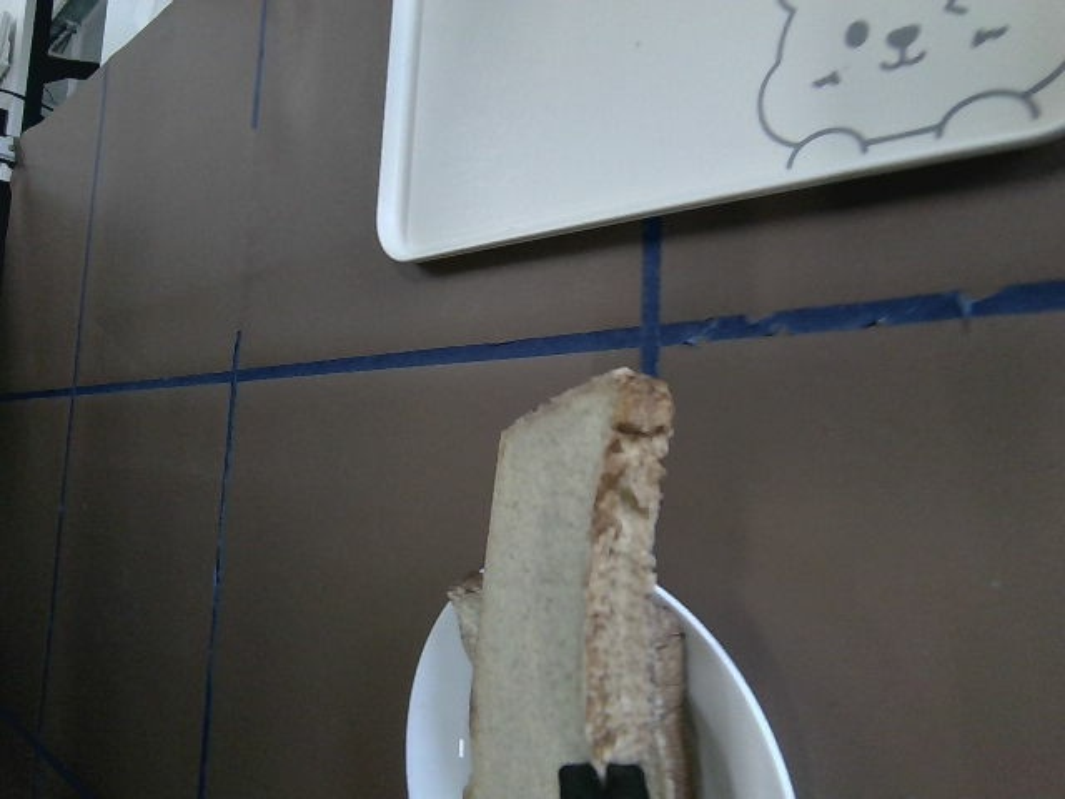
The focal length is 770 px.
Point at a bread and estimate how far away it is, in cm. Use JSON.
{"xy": [578, 656], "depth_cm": 15.3}
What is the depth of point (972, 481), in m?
0.26
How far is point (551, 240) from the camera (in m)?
0.40
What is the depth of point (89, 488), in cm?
82.9
